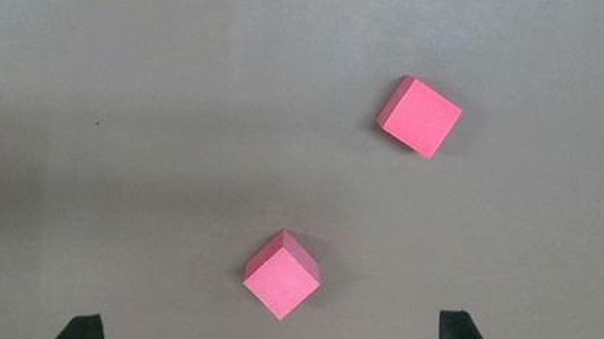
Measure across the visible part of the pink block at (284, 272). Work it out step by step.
True span ≈ 7.1 cm
Endpoints: (258, 297), (306, 252)
Apparent span = sqrt((306 - 258)^2 + (297 - 252)^2) = 66 px
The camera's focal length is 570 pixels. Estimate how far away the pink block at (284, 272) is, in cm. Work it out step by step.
Distance from the camera = focal length * true span / apparent span = 570 * 7.1 / 66 = 61.3 cm
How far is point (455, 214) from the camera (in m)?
0.656
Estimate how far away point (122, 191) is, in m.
0.651
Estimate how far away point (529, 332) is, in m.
0.674
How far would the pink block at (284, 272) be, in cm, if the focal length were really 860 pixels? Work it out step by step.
Distance from the camera = focal length * true span / apparent span = 860 * 7.1 / 66 = 92.5 cm
